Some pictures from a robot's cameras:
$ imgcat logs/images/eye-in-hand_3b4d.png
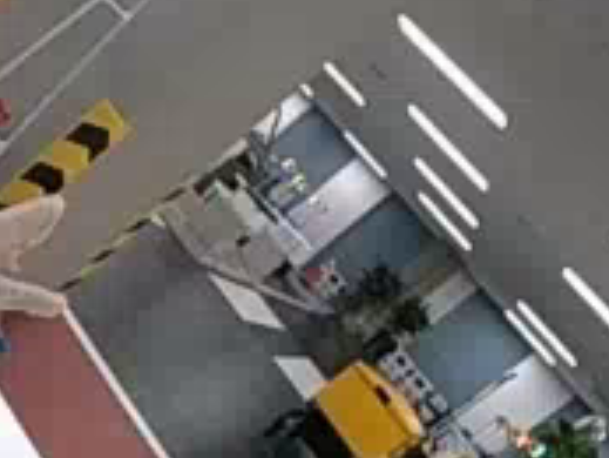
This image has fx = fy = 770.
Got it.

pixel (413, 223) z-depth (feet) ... 41.1
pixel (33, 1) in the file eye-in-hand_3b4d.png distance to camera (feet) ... 7.8
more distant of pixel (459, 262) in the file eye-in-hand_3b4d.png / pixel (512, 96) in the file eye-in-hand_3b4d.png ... pixel (459, 262) in the file eye-in-hand_3b4d.png
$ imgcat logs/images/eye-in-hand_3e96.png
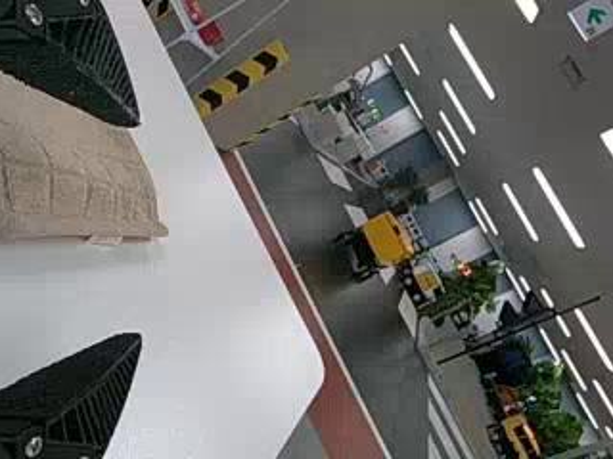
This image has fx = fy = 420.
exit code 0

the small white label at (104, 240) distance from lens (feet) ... 1.0
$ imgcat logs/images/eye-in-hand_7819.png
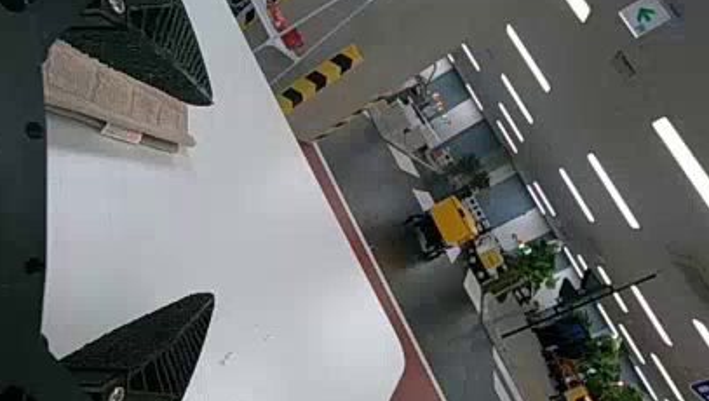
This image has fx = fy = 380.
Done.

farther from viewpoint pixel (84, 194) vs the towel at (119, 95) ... towel at (119, 95)
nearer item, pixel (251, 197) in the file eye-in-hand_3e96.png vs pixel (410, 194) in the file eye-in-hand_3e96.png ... pixel (251, 197) in the file eye-in-hand_3e96.png
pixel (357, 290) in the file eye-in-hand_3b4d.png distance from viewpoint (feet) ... 40.7
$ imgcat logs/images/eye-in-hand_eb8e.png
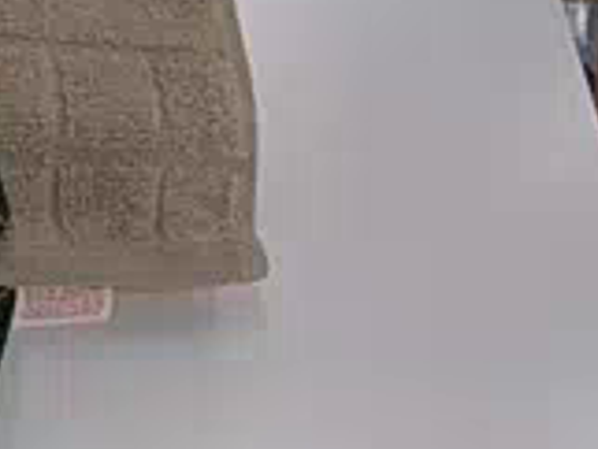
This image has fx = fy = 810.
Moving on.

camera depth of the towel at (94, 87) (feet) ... 0.8
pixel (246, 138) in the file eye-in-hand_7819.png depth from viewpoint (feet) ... 1.5
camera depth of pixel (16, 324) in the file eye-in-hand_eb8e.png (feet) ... 0.7
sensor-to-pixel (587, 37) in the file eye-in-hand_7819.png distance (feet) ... 12.6
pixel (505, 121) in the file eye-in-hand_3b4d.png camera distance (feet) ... 21.4
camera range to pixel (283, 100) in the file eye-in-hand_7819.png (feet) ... 7.9
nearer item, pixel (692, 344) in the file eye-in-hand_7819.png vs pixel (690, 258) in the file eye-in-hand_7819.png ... pixel (690, 258) in the file eye-in-hand_7819.png
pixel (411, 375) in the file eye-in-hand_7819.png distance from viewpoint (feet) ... 8.9
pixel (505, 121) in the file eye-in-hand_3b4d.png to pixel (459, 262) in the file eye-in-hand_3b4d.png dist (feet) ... 20.7
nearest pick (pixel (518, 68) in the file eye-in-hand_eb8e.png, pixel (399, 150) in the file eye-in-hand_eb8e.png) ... pixel (399, 150) in the file eye-in-hand_eb8e.png
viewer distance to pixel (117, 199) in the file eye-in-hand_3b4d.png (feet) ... 8.8
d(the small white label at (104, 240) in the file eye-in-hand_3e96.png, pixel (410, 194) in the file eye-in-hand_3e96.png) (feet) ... 35.6
